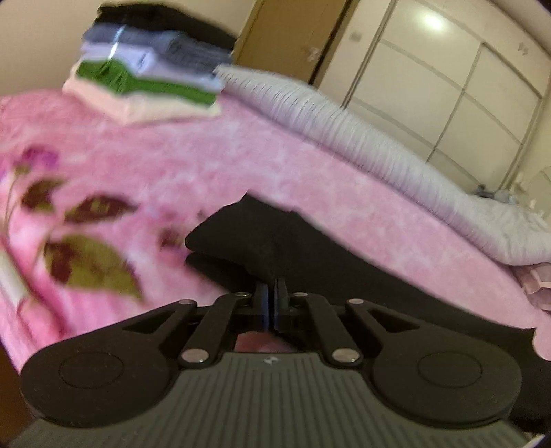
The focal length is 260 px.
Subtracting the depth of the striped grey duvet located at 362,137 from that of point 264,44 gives 42.7 in.
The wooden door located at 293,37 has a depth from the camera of 68.2 in.
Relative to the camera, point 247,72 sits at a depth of 32.7 in.
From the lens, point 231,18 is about 65.5 in away.
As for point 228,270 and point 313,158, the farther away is point 313,158.
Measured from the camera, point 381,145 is 29.6 in away.
